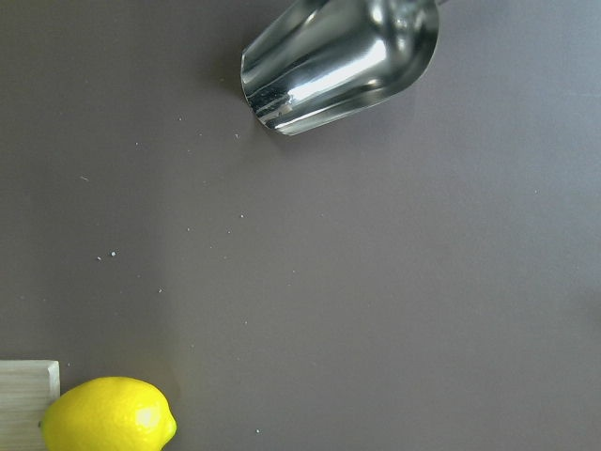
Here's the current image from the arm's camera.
I want to know how far the scoop near column 338, row 56 is from the camera.
A: 598mm B: 319mm
-> B
How far is the point at column 342, row 208 from me, looking through this camera?
A: 254mm B: 356mm
-> B
Need depth of the point at column 215, row 375 from the camera.
A: 214mm B: 357mm
-> B
i need the depth for the point at column 167, row 231
A: 188mm B: 340mm
-> B
how far away is the point at column 488, row 248 from the camera in this shot
A: 174mm B: 375mm
-> B
At what distance from the camera does the point at column 534, row 426 appear?
A: 237mm B: 398mm
-> B
